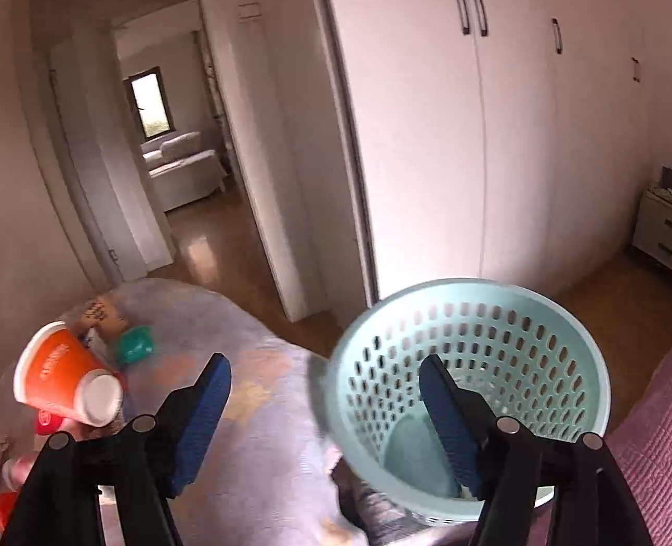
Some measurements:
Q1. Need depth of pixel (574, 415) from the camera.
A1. About 21.7 centimetres from the camera.

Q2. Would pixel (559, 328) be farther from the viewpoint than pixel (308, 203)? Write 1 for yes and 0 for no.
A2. 0

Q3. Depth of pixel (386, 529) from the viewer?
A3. Pixel (386, 529) sits about 32.9 centimetres away.

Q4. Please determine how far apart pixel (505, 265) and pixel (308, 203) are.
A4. Roughly 72.0 centimetres in a straight line.

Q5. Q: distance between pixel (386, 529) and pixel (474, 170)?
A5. Somewhere around 76.7 centimetres.

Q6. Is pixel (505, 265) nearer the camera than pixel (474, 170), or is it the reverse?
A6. Pretty sure it's pixel (474, 170).

